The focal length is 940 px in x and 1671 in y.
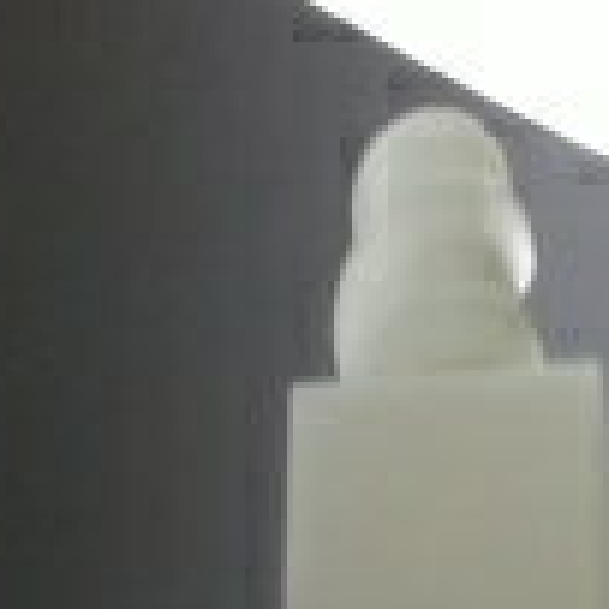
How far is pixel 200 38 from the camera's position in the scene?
21.0cm

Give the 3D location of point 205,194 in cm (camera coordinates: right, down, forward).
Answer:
(-2.3, -1.4, 22.4)

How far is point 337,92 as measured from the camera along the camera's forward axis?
0.701 feet

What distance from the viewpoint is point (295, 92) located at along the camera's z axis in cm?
21.4

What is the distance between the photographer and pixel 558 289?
0.757 feet

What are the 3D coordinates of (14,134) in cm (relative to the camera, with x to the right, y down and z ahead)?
(-6.4, -2.1, 22.0)

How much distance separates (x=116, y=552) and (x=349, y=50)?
0.108m

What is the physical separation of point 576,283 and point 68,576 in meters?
0.145

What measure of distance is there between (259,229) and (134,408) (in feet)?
0.151

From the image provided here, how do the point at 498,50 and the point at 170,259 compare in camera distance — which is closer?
the point at 498,50

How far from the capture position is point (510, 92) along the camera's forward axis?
18.1 centimetres

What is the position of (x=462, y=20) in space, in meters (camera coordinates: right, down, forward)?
(0.030, -0.030, 0.176)

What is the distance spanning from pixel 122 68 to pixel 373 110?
0.182 ft

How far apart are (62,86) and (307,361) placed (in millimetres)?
68

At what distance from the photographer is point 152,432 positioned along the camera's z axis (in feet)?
0.818

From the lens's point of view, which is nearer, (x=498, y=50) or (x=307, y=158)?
(x=498, y=50)

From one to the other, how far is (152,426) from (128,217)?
3.7 cm

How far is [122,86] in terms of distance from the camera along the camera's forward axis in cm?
21.5

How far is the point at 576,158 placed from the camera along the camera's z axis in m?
0.218

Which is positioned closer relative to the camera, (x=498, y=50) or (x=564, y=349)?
(x=498, y=50)

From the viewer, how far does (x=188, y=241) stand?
22.8cm
